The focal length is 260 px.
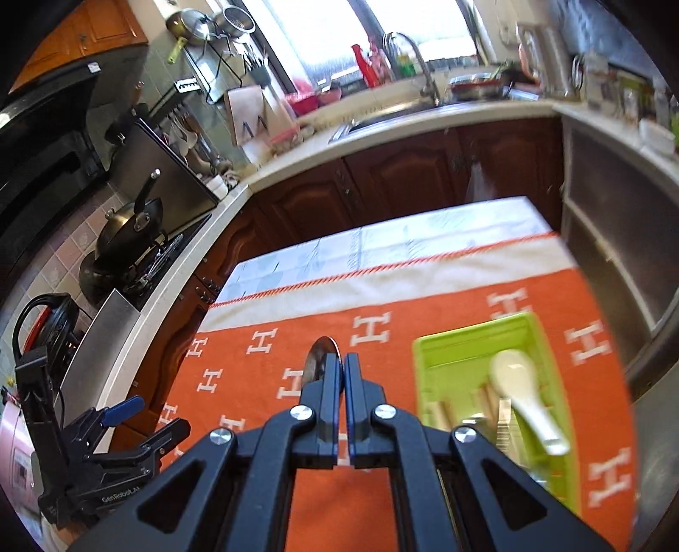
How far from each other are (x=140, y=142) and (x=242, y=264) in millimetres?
588

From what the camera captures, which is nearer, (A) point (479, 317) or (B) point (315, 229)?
(A) point (479, 317)

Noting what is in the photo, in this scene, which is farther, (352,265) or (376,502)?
(352,265)

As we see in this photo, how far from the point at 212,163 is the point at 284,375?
39.48 inches

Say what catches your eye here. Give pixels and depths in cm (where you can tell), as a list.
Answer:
- tray (463, 339): 22.1 cm
- steel appliance (615, 237)
- white ceramic spoon (520, 386): 18.3 cm

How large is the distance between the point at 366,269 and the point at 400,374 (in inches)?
7.32

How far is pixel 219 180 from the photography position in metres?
0.815

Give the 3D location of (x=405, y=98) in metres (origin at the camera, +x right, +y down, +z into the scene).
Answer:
(0.300, -0.901, 0.930)

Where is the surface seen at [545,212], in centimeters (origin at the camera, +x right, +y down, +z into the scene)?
(74.8, -29.2, 69.3)

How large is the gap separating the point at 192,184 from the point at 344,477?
90.6 cm

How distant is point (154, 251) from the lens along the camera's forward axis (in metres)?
0.695

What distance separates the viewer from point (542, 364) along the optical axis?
6.57 inches

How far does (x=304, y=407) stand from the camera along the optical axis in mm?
81

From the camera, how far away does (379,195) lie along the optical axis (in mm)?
798

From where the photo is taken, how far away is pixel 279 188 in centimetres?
82.4

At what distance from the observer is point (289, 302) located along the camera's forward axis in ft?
1.389

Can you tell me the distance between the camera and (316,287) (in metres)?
0.420

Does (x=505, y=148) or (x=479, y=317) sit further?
(x=505, y=148)
